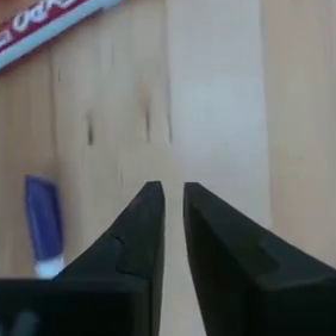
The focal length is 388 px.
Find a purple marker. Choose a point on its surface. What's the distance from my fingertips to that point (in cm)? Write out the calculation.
Where the fingertips would meet: at (173, 194), depth ≈ 10.9 cm
Purple marker: at (43, 224), depth ≈ 16.7 cm
Forward = object depth - fingertip depth = 16.7 - 10.9 = 5.8 cm
Right of the fingertips ≈ -5.0 cm
Down from the fingertips ≈ 2.3 cm
Distance = sqrt(forward^2 + right^2 + down^2) = sqrt(5.8^2 + (-5.0)^2 + 2.3^2) = 8.0 cm
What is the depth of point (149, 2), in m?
0.180
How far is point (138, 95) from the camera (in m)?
0.179
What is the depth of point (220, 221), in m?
0.079
